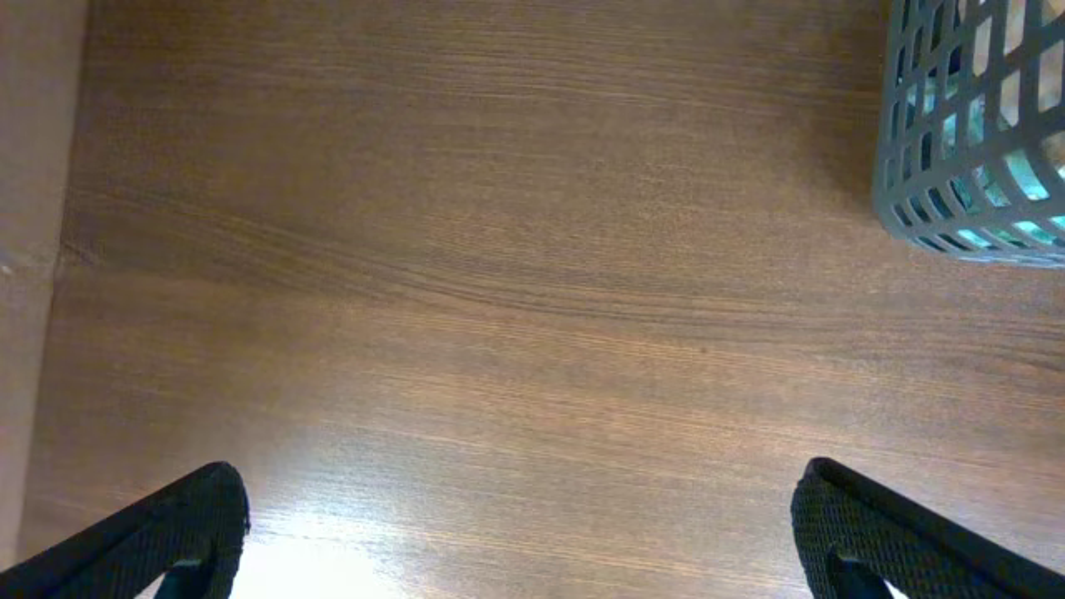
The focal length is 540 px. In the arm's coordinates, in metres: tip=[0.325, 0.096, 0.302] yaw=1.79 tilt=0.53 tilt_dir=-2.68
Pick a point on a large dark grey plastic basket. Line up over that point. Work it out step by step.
Large dark grey plastic basket: pixel (970, 192)
Where the gripper would land: (589, 370)
Offset right in the image ≈ 0.182 m
Offset up in the image ≈ 0.097 m
Image right, in the arm's axes = (cos(yaw), sin(yaw)) = (cos(1.79), sin(1.79)) = (-0.217, 0.976)
Image up, in the arm's axes = (-sin(yaw), cos(yaw)) = (-0.976, -0.217)
Move = offset right × image right + offset up × image up = 0.182 × (-0.217, 0.976) + 0.097 × (-0.976, -0.217) = (-0.134, 0.157) m
Goal = tip + move = (0.325, 0.096) + (-0.134, 0.157) = (0.191, 0.253) m
Length of the move = √((-0.134)² + 0.157²) = 0.206 m
Lined up to begin with (within 0.02 m)? 0.206 ≥ 0.02, so no
